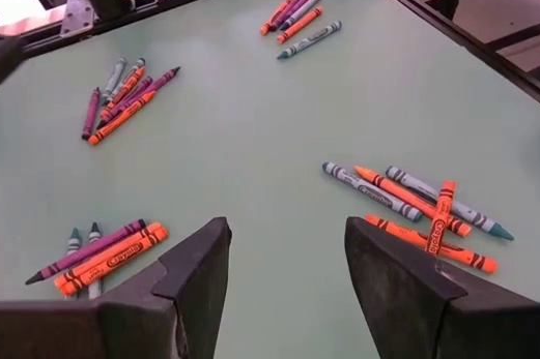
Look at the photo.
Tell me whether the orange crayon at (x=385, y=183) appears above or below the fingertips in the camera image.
The orange crayon at (x=385, y=183) appears above the fingertips in the camera image.
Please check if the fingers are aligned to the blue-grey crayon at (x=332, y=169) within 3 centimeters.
Nope
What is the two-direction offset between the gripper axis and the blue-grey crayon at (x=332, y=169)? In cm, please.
It's 5.2 centimeters to the right and 3.5 centimeters down in the gripper's frame.
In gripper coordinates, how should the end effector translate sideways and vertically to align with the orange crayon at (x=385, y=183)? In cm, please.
To line the gripper up with the orange crayon at (x=385, y=183) in its own frame, it should move 8.9 centimeters to the right and 4.0 centimeters down.
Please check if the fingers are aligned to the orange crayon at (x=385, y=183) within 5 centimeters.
Nope
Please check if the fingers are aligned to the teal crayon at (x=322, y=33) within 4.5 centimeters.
Nope
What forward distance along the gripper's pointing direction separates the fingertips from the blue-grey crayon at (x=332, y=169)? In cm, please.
About 16.7 centimeters along the axis.
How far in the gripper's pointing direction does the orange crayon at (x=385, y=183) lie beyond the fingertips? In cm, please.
I'd say 14.6 centimeters.
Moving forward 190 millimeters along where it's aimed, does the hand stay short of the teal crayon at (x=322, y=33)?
Yep
